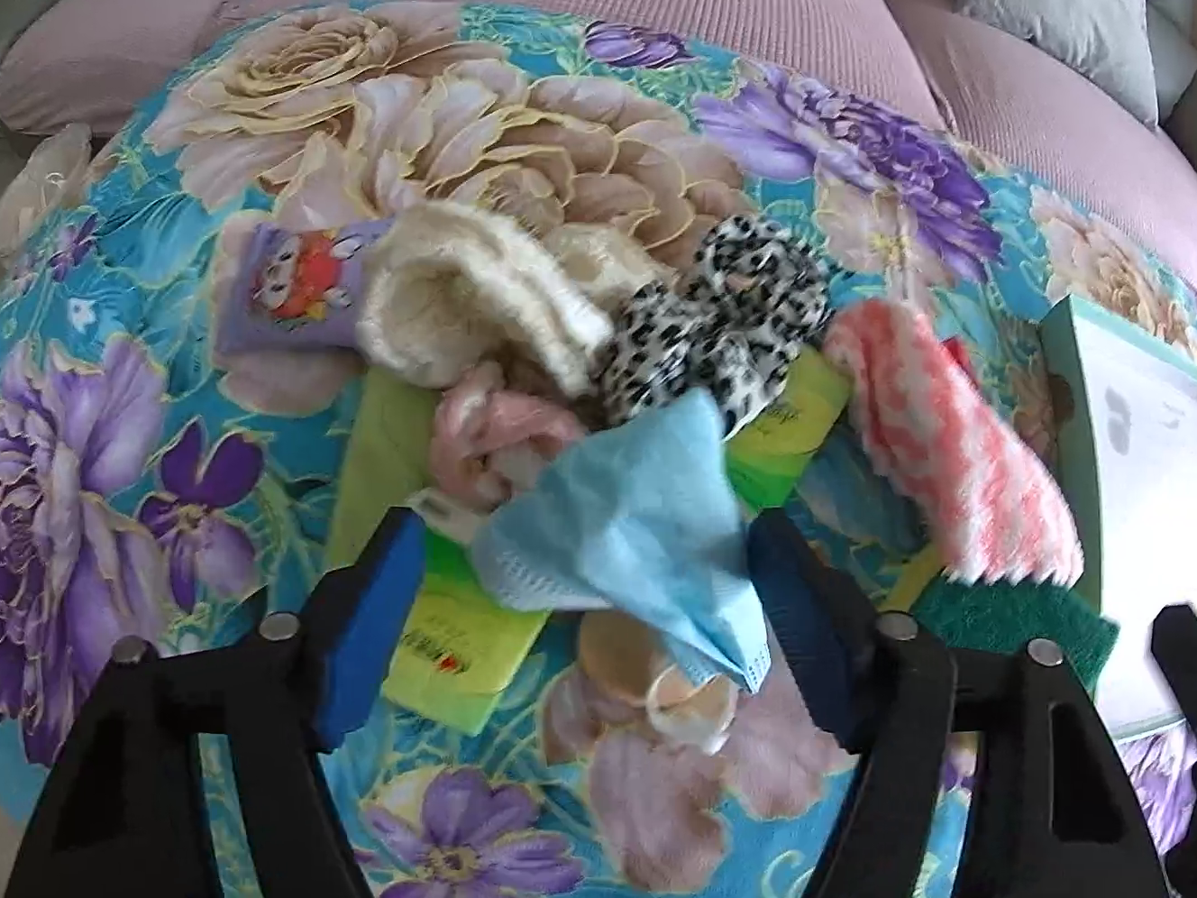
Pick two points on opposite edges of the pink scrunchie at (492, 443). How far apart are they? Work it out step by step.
True size ≈ 3.9 cm
Edges: (436, 485), (535, 396)
Size in pixels = √((535 - 436)² + (485 - 396)²) = 133 px
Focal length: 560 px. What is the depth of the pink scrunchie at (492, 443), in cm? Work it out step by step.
Distance from the camera = focal length · true size / size in pixels = 560 · 3.9 / 133 = 16.4 cm
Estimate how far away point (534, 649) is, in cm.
16.5
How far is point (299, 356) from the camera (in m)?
0.205
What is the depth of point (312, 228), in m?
0.227
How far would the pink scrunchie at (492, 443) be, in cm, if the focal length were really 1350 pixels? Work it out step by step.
Distance from the camera = focal length · true size / size in pixels = 1350 · 3.9 / 133 = 39.6 cm
